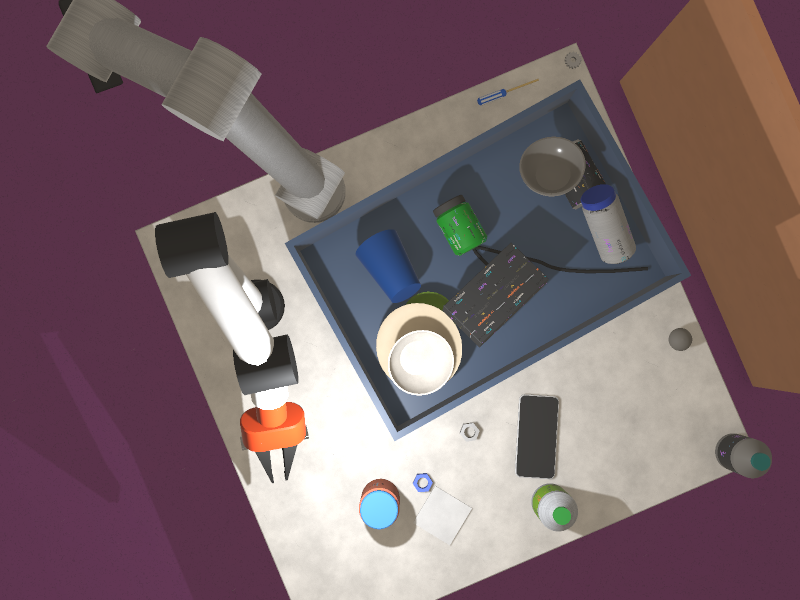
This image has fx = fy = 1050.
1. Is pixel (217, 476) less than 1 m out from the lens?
Nope.
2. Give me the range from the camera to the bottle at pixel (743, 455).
1.84 m.
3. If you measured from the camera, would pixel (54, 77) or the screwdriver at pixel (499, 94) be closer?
The screwdriver at pixel (499, 94).
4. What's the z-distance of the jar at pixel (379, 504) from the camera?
1.83 m.
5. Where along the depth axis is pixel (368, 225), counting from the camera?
1.98 m.
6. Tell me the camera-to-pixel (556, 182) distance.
1.90 m.
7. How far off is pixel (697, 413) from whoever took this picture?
1.97 m.
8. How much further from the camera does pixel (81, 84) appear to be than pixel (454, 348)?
0.89 m.
